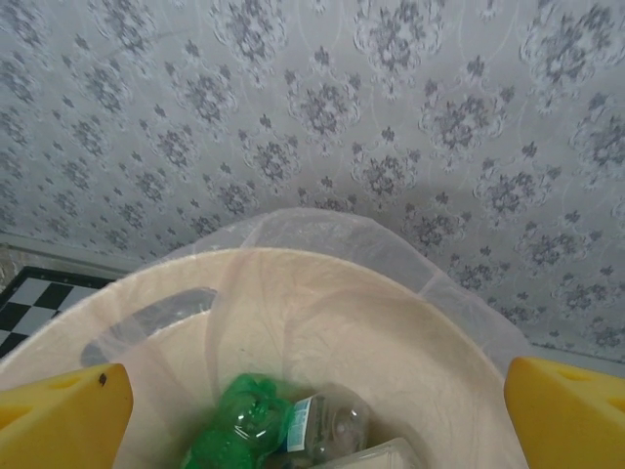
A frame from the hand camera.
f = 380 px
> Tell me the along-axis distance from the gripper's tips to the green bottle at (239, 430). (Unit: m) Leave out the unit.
0.135
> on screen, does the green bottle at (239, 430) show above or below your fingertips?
below
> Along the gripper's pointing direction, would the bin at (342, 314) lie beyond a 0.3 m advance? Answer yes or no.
no
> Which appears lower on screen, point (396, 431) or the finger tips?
point (396, 431)
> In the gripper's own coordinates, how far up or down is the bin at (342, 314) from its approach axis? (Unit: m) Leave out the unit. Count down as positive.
0.079
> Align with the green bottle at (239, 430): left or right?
left
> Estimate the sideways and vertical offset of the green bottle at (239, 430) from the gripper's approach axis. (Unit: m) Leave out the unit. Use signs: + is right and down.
-0.059, 0.194
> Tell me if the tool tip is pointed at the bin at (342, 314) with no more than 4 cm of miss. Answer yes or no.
no
